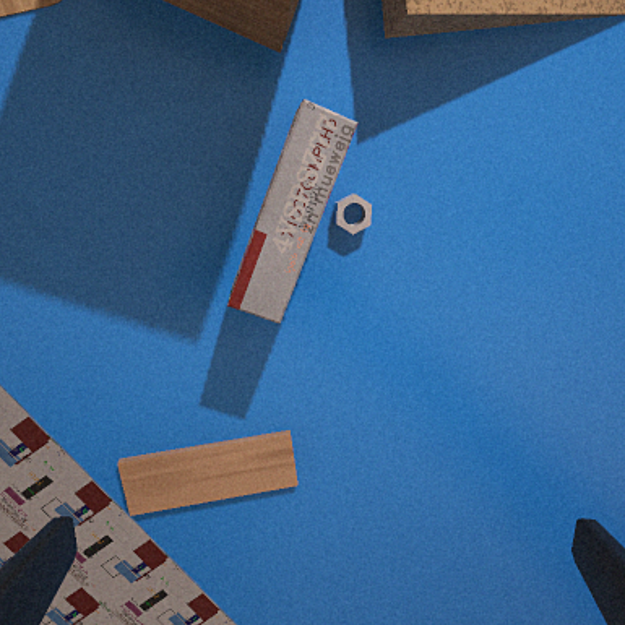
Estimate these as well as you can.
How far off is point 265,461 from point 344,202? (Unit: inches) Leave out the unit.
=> 4
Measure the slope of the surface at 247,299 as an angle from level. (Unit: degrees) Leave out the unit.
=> 0
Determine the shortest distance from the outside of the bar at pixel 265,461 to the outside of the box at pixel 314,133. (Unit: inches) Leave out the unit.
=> 2
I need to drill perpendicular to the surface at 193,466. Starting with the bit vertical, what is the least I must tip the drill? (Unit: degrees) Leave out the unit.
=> 0
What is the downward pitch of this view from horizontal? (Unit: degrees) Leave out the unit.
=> 74
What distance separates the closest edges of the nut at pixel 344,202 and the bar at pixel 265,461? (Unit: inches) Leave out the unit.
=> 3
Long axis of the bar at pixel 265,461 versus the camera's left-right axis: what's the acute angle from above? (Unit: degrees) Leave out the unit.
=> 7
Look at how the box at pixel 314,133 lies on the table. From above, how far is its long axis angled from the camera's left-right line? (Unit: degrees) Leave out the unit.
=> 69
